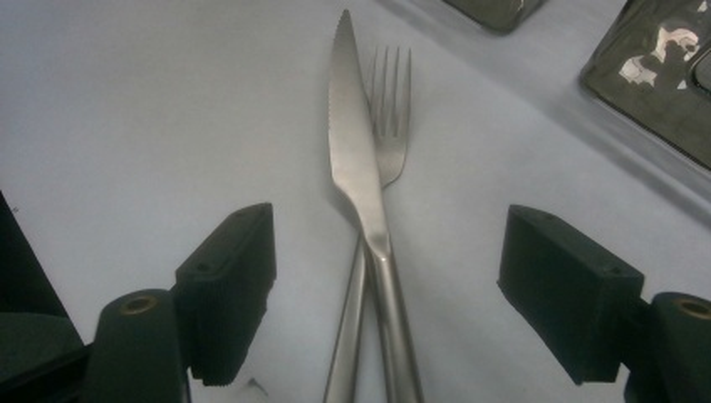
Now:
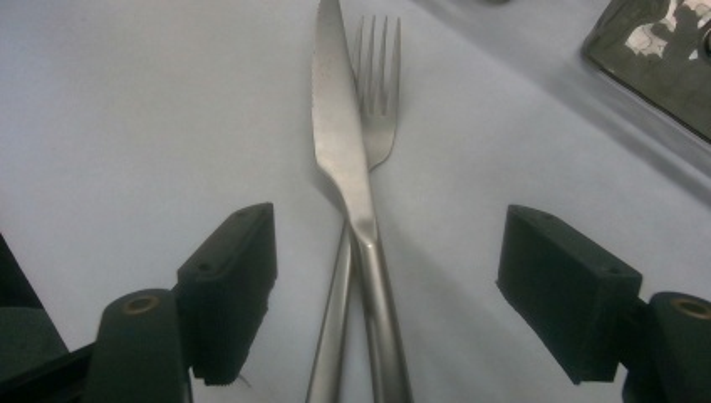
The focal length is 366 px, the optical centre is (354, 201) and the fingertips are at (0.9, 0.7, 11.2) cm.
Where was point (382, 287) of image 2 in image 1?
[395, 298]
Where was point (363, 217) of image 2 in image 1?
[376, 232]
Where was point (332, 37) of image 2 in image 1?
[347, 64]
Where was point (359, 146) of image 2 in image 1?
[373, 166]
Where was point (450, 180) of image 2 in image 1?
[458, 198]
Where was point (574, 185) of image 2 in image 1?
[575, 204]
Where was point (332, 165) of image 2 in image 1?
[348, 183]
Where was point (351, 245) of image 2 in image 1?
[365, 259]
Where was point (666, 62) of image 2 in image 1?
[657, 91]
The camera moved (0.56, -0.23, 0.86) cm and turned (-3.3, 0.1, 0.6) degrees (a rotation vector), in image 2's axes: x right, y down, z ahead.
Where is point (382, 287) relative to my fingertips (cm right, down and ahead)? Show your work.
Same point in image 1: (395, 298)
Lens distortion: small
Corrected for the turn = (395, 298) rotated by (3.3, -0.1, -0.6) degrees = (395, 275)
Parallax in x = 395 - 382 = 13 px
Pixels from centre = 395 - 354 = 41 px
Depth = (focal length * move right - pixels from centre * move ahead) / parallax = (366 * 0.56 - 41 * 0.86) / 13 = (204.96 - 35.26) / 13 = 169.7 / 13 = 13.1 cm
Right of the camera = (x - centre x) * depth / focal length = (382 - 354) * 13.1 / 366 = 1.0 cm
Down from the camera = (y - centre y) * depth / focal length = (287 - 201) * 13.1 / 366 = 3.1 cm
From the fingertips = (right, down, depth) - fingertips = (1.0, 3.1, 13.1) - (0.9, 0.7, 11.2) = (0.1, 2.4, 1.9) cm
Between the fingers? no
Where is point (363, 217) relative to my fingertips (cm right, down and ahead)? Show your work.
Same point in image 1: (376, 232)
Lens distortion: small
Corrected for the turn = (376, 232) rotated by (3.3, -0.1, -0.6) degrees = (376, 211)
Parallax in x = 376 - 363 = 13 px
Pixels from centre = 376 - 354 = 22 px
Depth = (focal length * move right - pixels from centre * move ahead) / parallax = (366 * 0.56 - 22 * 0.86) / 13 = (204.96 - 18.92) / 13 = 186.04 / 13 = 14.3 cm
Right of the camera = (x - centre x) * depth / focal length = (363 - 354) * 14.3 / 366 = 0.4 cm
Down from the camera = (y - centre y) * depth / focal length = (217 - 201) * 14.3 / 366 = 0.6 cm
From the fingertips = (right, down, depth) - fingertips = (0.4, 0.6, 14.3) - (0.9, 0.7, 11.2) = (-0.5, -0.1, 3.1) cm
Between the fingers? no
